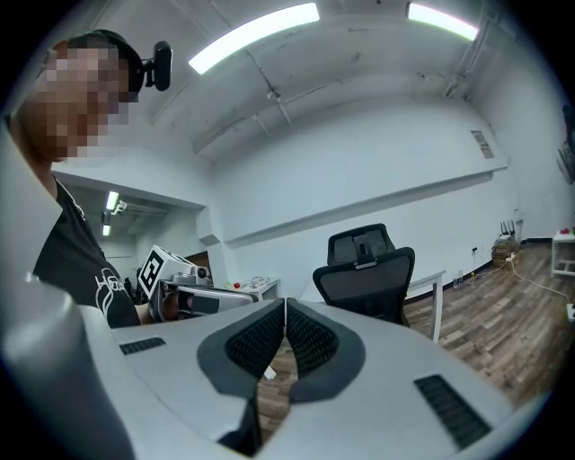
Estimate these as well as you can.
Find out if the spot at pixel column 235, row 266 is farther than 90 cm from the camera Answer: Yes
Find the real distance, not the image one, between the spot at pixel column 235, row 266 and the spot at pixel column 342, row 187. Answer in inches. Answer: My estimate is 77.8 in.
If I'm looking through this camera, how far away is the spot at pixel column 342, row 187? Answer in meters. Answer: 1.540 m or so.
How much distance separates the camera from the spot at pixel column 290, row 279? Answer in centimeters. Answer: Roughly 183.0 cm from the viewpoint.
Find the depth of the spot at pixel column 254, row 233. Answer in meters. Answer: Estimated at 1.928 m.
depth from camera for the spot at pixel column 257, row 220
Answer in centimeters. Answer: The spot at pixel column 257, row 220 sits about 188.5 cm away.
